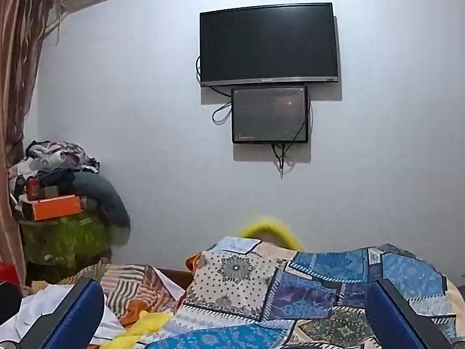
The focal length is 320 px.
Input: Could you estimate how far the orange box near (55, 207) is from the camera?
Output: approximately 60.2 inches
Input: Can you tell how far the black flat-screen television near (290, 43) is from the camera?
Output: approximately 58.7 inches
